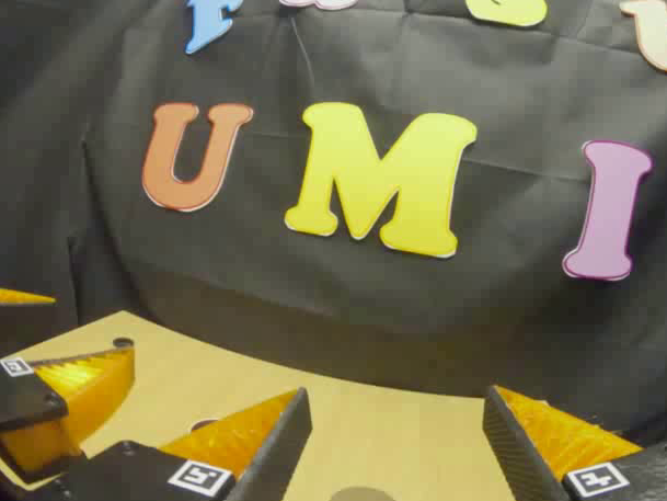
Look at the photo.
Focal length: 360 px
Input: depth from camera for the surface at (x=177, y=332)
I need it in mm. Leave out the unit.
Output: 791
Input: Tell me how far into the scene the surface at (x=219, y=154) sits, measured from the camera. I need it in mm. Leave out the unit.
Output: 750
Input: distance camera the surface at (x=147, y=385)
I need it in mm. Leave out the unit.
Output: 545
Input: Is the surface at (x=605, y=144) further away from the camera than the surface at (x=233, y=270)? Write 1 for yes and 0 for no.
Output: 0
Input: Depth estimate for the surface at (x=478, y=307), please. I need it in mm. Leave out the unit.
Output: 623
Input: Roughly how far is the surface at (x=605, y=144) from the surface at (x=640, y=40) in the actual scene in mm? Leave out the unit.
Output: 434
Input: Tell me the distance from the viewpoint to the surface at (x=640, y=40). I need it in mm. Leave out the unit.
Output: 466
